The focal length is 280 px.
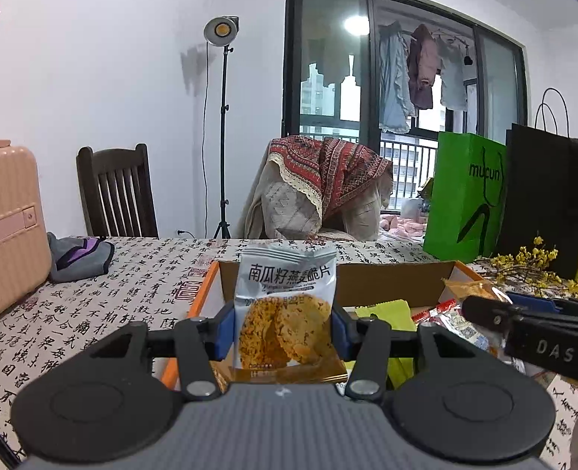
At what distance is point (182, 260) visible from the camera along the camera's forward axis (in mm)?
484

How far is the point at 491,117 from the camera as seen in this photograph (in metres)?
1.951

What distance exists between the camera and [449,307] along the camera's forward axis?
26.4 cm

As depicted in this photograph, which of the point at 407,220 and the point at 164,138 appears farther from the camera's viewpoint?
the point at 407,220

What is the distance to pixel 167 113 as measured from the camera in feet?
4.074

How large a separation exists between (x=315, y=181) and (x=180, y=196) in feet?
2.841

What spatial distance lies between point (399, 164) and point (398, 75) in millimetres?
1488

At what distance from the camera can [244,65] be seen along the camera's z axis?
1503mm

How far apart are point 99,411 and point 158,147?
4.444 feet

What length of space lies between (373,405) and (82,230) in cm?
85.3

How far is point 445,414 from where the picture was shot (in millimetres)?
44

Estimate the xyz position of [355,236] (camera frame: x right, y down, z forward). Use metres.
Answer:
(0.294, 0.008, 1.225)

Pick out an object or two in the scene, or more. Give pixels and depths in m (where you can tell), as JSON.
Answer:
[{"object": "black bag", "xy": [544, 199]}, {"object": "grey-white oat crisp packet", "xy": [286, 300], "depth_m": 0.139}, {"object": "calligraphy-print cloth", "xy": [99, 300], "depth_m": 0.329}, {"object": "green paper bag", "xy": [466, 199], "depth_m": 0.460}, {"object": "pink suitcase", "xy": [10, 229]}]

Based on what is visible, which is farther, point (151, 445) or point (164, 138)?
point (164, 138)

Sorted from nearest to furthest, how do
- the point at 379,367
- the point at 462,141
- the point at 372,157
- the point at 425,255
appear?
the point at 379,367 → the point at 462,141 → the point at 425,255 → the point at 372,157

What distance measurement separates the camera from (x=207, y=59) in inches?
55.72

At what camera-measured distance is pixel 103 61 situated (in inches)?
24.44

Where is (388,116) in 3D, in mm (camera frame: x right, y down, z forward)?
(909, -1080, 2270)
